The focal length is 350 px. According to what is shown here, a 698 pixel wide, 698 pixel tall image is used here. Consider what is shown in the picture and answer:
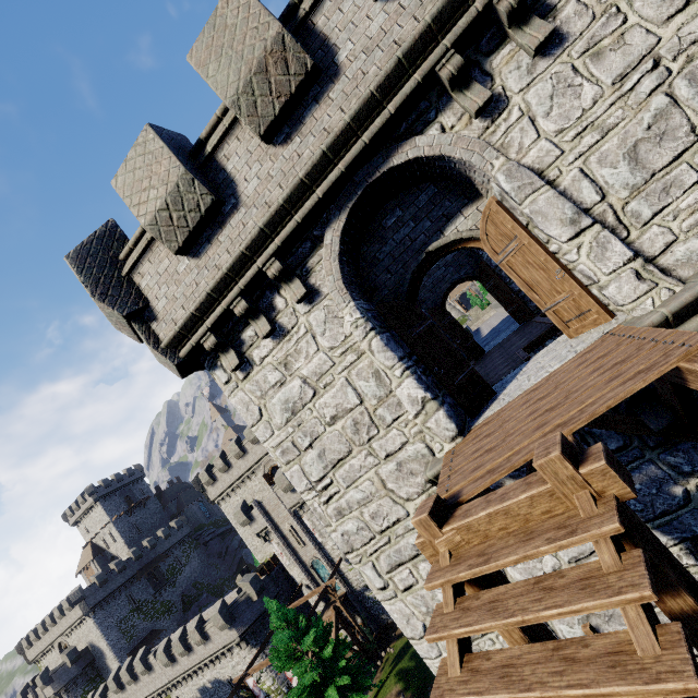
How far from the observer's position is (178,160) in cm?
588

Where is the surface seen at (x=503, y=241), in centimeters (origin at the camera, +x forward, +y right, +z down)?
(594, 263, -183)

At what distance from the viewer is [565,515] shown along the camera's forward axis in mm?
2682

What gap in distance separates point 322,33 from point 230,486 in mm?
43814

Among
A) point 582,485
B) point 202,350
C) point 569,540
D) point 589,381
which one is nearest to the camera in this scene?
point 569,540

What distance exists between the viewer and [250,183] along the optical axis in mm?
6043

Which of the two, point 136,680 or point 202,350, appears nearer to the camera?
point 202,350

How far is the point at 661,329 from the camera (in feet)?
12.1

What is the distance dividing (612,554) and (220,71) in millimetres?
7472

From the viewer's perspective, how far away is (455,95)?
16.9ft

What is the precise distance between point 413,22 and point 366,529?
320 inches

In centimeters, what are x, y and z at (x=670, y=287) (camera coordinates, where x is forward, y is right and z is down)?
(442, 407, -78)

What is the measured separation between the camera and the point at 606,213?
4.78 m

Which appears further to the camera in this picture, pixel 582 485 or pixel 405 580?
pixel 405 580

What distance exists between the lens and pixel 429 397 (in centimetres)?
566

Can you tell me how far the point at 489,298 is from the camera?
36062mm

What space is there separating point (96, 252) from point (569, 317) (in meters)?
9.11

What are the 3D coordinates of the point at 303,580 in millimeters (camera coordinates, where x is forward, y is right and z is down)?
(35250, -4571, 23408)

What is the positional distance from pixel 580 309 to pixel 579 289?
38 cm

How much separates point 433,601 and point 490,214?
6.78 metres

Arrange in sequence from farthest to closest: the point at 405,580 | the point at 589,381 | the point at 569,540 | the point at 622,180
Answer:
the point at 405,580, the point at 622,180, the point at 589,381, the point at 569,540

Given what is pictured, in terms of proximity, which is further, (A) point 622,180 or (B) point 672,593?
(A) point 622,180

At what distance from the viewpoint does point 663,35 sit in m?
4.40
